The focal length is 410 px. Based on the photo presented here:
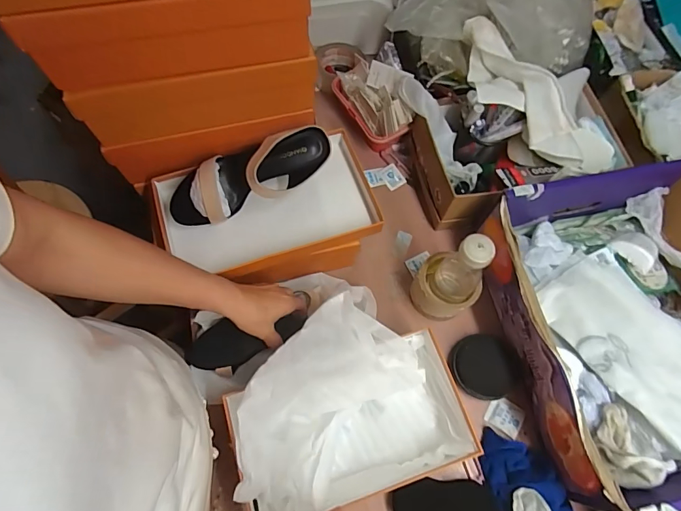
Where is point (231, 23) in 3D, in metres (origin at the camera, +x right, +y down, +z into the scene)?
(-0.114, -0.242, 0.431)

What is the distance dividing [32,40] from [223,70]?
0.180 meters

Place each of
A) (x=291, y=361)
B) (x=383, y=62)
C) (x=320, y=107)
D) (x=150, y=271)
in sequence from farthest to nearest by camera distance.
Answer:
(x=320, y=107)
(x=383, y=62)
(x=291, y=361)
(x=150, y=271)

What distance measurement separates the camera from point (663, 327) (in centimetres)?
58.9

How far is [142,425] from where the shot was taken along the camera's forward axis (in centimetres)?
34.1

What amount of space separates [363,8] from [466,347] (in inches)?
24.07

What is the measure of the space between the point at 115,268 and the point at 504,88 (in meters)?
0.588

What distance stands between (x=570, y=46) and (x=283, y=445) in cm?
77.3

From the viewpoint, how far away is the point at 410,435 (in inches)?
22.82

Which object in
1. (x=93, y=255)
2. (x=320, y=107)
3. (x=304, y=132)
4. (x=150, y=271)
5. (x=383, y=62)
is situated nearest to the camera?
(x=93, y=255)

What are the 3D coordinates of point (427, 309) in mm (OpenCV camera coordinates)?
(131, 81, 624)

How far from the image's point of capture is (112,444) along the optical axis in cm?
29.4

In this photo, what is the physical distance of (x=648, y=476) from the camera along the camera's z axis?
0.461 meters

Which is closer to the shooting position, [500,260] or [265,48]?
[265,48]

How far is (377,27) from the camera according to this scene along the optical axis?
781 millimetres

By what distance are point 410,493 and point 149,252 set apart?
45.5 centimetres

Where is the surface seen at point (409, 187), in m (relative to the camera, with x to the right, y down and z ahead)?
(0.125, -0.123, 0.751)

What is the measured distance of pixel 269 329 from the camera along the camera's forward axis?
1.793 feet

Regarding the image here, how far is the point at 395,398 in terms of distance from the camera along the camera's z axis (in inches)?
23.45

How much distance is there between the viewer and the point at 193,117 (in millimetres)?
532

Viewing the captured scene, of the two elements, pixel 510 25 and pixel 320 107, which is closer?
pixel 510 25

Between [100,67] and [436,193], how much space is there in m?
0.485

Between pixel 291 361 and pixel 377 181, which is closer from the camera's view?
pixel 291 361
